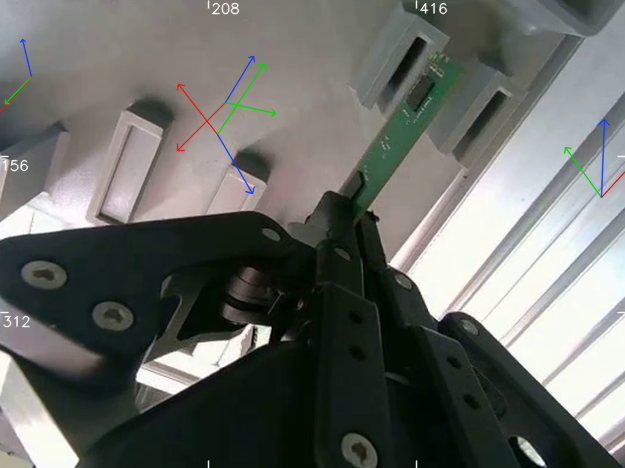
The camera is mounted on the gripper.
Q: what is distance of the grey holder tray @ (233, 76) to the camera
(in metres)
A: 0.192m
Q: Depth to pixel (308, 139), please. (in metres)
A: 0.203m
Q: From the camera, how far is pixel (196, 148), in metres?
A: 0.206m
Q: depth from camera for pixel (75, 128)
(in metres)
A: 0.203m
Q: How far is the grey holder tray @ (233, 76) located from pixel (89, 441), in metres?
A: 0.157m
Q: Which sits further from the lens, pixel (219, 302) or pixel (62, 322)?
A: Pixel (219, 302)
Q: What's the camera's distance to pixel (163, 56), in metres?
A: 0.188m
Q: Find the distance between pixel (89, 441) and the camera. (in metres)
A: 0.065m
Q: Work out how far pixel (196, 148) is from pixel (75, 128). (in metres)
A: 0.052m
